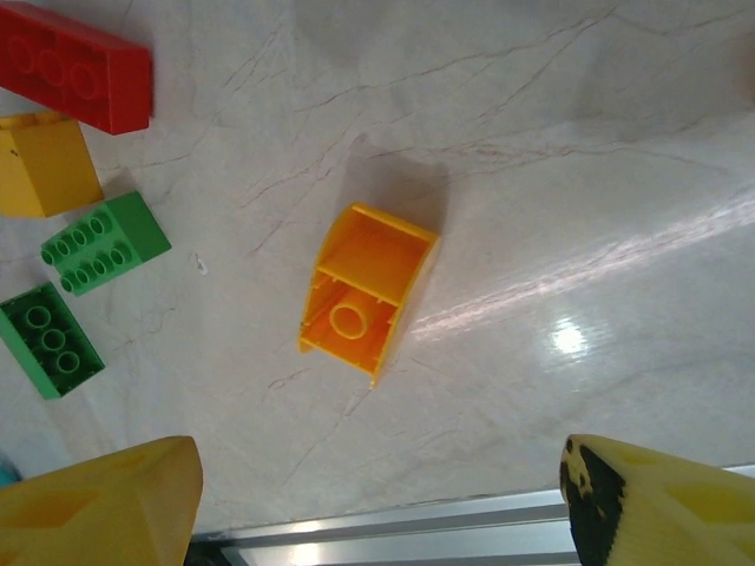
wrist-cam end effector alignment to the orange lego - 0.3 centimetres left, 0.8 centimetres up
